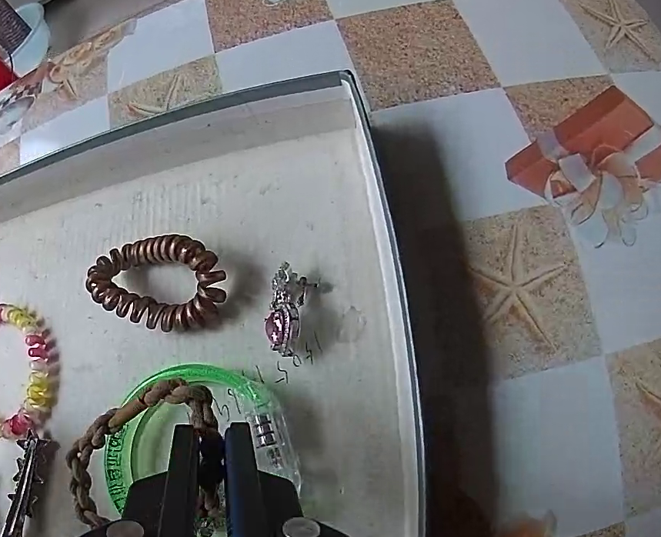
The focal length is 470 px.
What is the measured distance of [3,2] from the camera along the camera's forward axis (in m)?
0.995

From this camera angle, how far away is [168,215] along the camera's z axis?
0.660 ft

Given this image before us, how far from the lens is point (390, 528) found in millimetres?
147

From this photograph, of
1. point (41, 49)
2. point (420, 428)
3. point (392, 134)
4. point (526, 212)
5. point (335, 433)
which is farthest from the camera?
point (41, 49)

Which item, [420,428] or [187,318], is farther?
[187,318]

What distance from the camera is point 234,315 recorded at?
180mm

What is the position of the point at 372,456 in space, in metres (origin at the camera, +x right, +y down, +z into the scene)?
(0.017, 0.064, 0.157)

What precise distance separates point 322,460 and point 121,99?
21.0 cm

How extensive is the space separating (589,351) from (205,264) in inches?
5.91

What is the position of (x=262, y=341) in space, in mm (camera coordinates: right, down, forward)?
(-26, 28, 175)

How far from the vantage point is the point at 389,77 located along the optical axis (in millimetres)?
213

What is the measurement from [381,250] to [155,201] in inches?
4.11

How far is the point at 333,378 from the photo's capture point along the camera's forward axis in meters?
0.168

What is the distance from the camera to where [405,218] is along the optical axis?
0.188 meters

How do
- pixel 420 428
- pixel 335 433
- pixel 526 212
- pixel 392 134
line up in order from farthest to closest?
pixel 392 134
pixel 526 212
pixel 335 433
pixel 420 428

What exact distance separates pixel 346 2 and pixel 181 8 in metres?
0.101

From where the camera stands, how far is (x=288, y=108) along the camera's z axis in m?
0.187

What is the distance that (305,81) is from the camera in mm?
174

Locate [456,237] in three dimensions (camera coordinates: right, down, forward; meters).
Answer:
(0.050, -0.013, 0.183)

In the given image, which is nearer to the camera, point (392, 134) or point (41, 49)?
point (392, 134)

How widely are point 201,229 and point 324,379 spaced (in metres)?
0.082

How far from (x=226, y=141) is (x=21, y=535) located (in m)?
0.203

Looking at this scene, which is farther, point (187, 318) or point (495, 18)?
point (495, 18)
